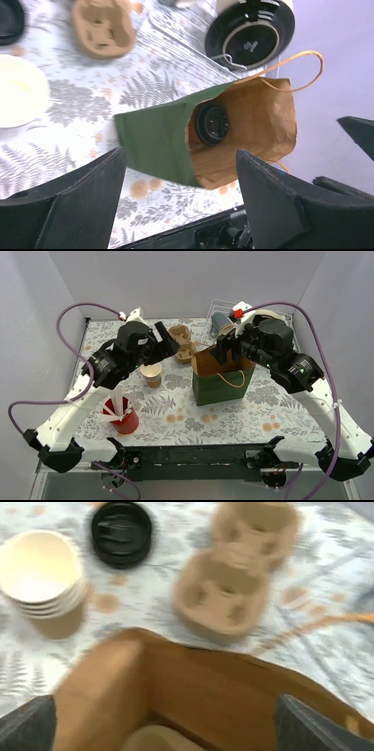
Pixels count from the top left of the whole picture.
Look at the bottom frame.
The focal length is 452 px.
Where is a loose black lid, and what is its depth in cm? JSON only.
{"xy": [121, 533], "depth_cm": 60.9}
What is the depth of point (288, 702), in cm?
13.7
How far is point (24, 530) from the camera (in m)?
0.647
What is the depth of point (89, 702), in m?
0.293
